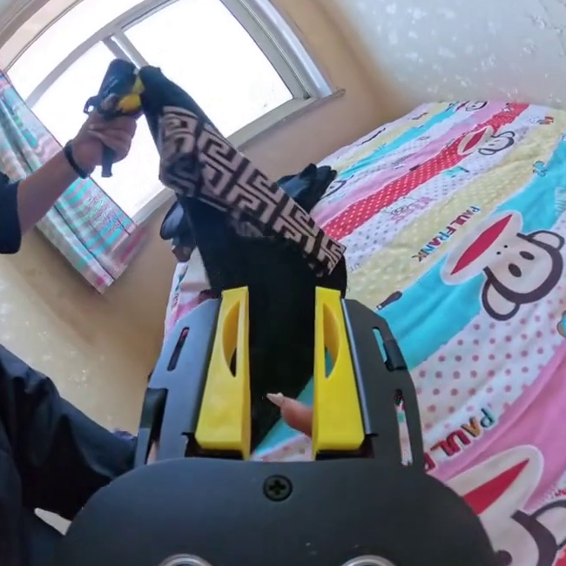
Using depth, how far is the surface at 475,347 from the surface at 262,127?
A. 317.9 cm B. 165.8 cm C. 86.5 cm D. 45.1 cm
B
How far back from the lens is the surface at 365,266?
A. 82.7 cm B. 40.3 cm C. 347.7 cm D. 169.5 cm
B
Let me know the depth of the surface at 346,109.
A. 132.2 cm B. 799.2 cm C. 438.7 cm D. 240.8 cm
A
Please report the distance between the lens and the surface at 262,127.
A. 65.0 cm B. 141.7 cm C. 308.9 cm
B
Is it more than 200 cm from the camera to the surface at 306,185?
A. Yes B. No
B
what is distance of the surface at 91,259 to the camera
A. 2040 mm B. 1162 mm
B
